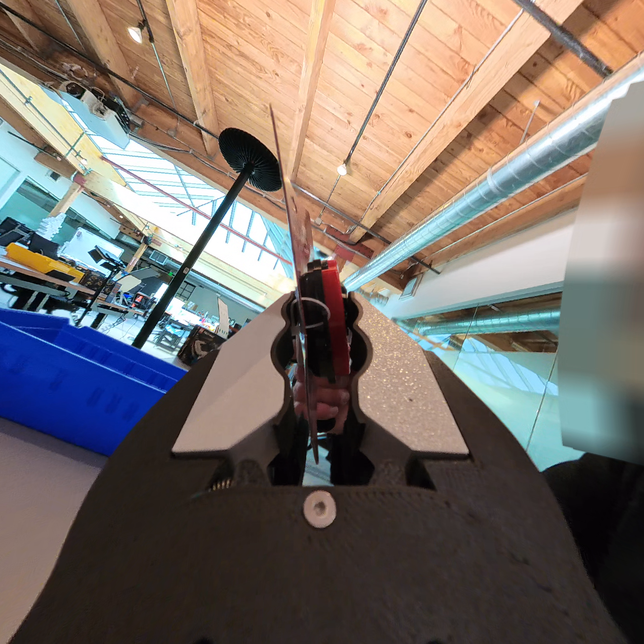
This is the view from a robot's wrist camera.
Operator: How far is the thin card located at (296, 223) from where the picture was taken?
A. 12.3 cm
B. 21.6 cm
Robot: A
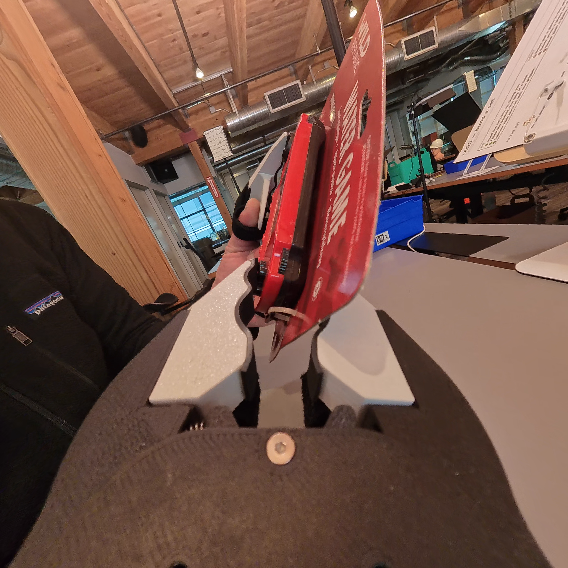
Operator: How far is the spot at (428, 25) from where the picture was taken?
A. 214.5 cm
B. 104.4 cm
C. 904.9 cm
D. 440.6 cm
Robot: D
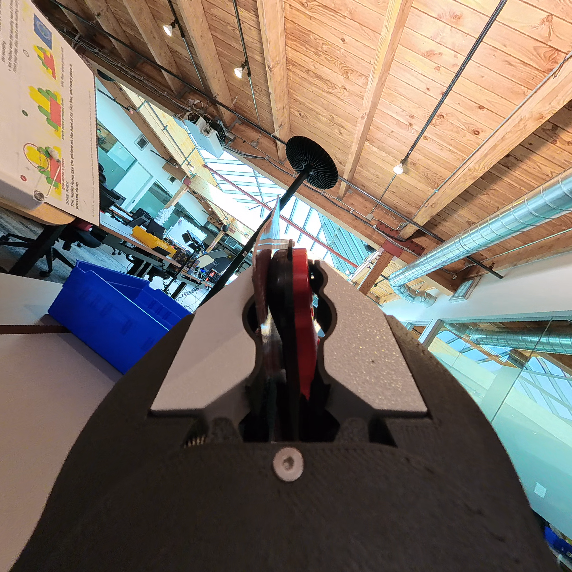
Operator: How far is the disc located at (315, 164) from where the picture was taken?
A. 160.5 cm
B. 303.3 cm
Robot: A
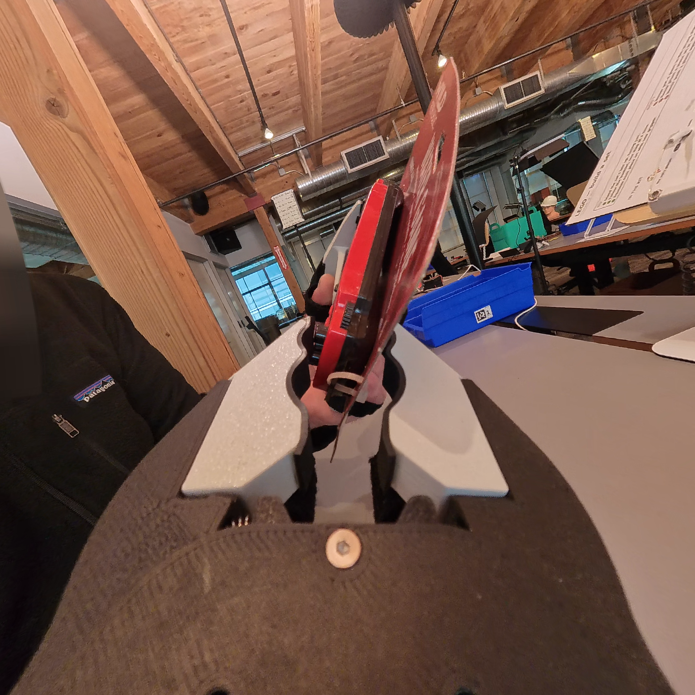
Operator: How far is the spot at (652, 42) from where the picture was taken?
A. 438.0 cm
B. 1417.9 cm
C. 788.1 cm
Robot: A
